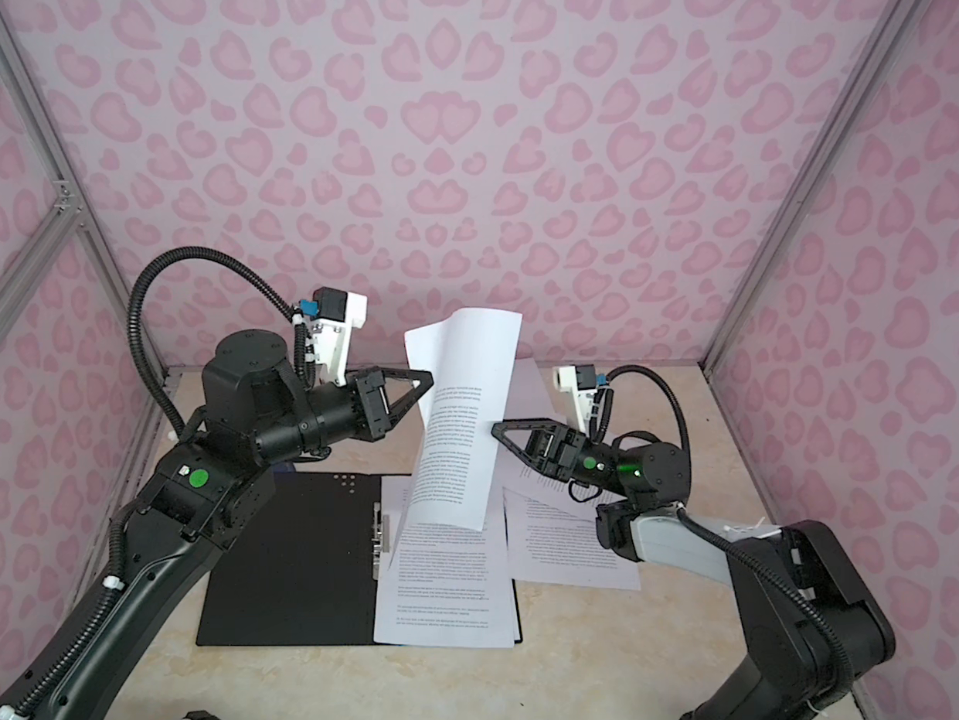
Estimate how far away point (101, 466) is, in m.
1.075
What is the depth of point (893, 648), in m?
0.476
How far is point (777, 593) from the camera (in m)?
0.484
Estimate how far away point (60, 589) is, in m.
0.945
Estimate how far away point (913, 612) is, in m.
0.787
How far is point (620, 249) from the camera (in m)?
1.059
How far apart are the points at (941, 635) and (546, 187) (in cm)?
84.0
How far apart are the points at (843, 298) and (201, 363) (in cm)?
119.1
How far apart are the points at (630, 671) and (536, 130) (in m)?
0.828
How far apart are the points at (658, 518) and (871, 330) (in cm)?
50.3
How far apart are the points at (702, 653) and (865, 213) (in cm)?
69.4
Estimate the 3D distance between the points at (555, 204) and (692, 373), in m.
0.512
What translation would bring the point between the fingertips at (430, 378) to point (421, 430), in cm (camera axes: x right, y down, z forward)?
-1.0, 5.4, 0.4
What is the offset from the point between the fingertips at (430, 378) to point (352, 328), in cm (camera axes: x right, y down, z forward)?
-7.6, -4.3, -5.8
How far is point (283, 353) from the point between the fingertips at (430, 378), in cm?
18.8
